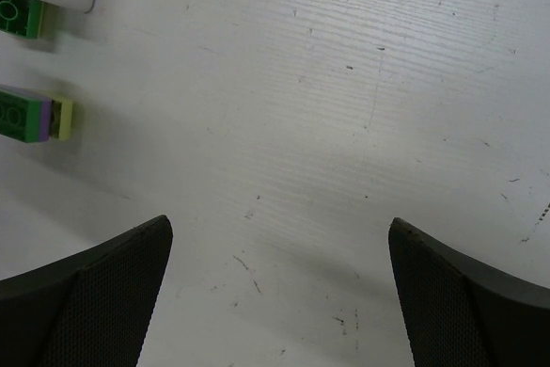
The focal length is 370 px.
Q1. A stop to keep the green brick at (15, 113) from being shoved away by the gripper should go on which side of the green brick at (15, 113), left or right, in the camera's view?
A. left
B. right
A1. A.

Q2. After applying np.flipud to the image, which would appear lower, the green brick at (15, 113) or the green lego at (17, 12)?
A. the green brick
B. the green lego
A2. B.

